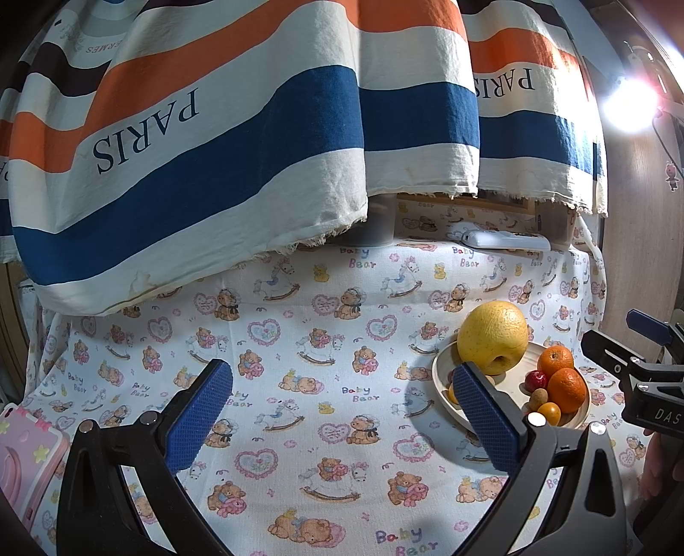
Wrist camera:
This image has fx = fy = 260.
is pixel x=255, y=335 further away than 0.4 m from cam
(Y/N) N
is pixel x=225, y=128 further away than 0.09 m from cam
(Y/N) Y
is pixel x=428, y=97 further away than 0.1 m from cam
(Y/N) Y
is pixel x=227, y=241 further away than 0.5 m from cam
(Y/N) N
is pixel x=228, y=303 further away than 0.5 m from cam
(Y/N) N
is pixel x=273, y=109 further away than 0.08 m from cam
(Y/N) Y
